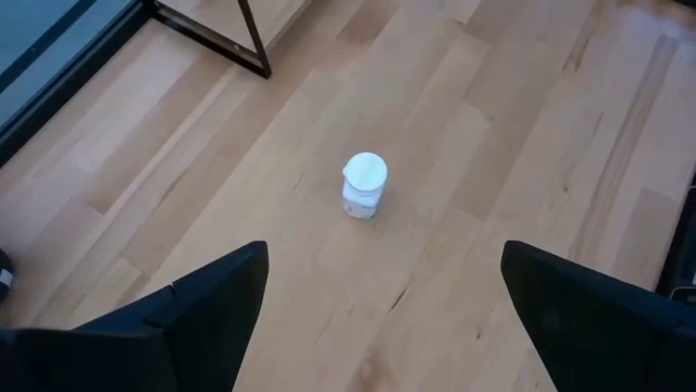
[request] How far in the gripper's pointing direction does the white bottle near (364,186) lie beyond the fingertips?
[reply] Still 213 mm.
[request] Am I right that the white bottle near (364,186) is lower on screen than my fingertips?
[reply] No.
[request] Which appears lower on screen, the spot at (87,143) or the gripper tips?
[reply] The gripper tips are lower in the image.
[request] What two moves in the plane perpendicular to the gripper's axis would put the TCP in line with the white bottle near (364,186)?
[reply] The gripper should go 2 mm right and 44 mm down.
